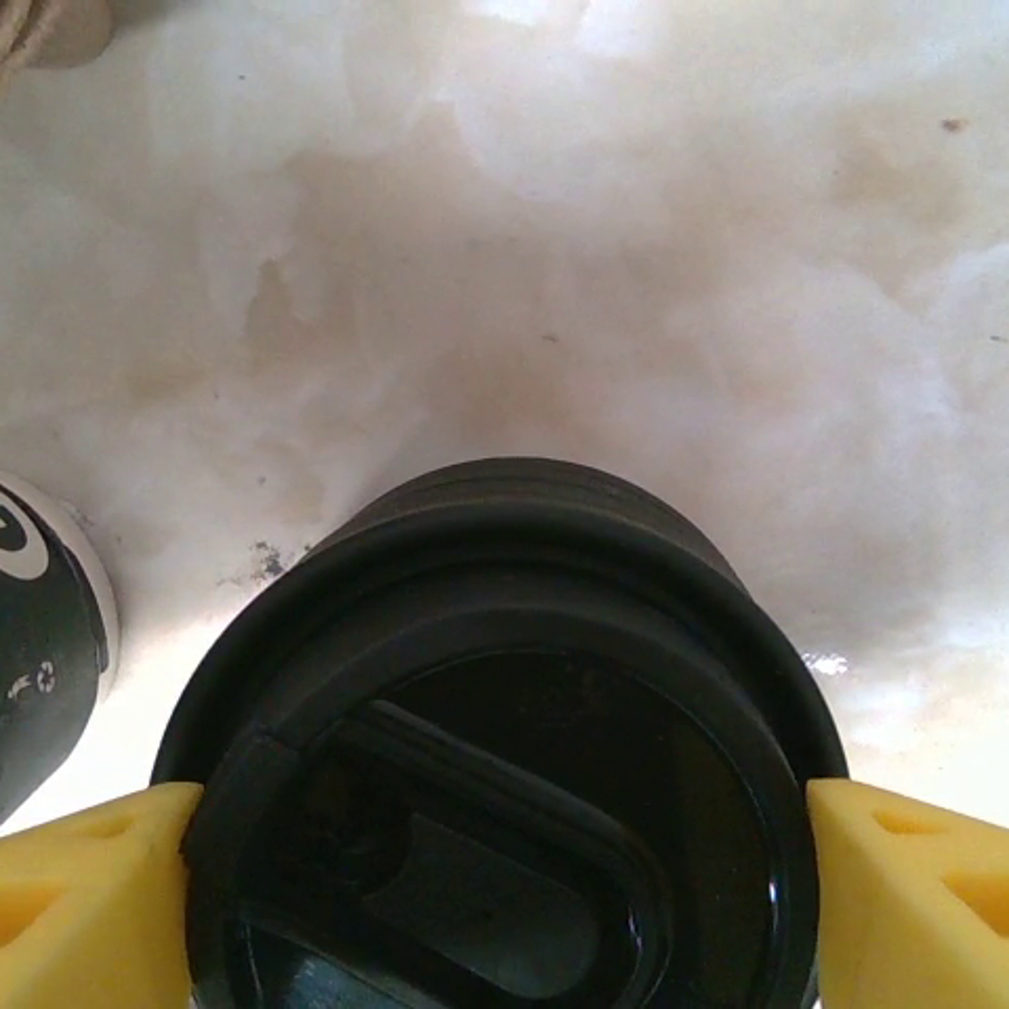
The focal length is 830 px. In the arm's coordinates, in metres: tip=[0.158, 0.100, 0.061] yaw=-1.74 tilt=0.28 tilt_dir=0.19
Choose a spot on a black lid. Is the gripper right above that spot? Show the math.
Black lid: pixel (507, 745)
Spot straight below the gripper: (506, 825)
Error right in the picture ~ 0.001 m
Error up in the picture ~ 0.012 m
Picture right, in the arm's axes = (cos(yaw), sin(yaw)) = (cos(-1.74), sin(-1.74)) = (-0.168, -0.986)
Picture up, in the arm's axes = (-sin(yaw), cos(yaw)) = (0.986, -0.168)
Move = error right * picture right + error up * picture up = 0.001 * (-0.168, -0.986) + 0.012 * (0.986, -0.168) = (0.012, -0.003) m
Target = tip + move = (0.158, 0.100) + (0.012, -0.003) = (0.170, 0.097) m
Length of the move = sqrt(0.012**2 + (-0.003)**2) = 0.012 m
Lined up (within 0.02 m)? 0.012 < 0.02, so yes
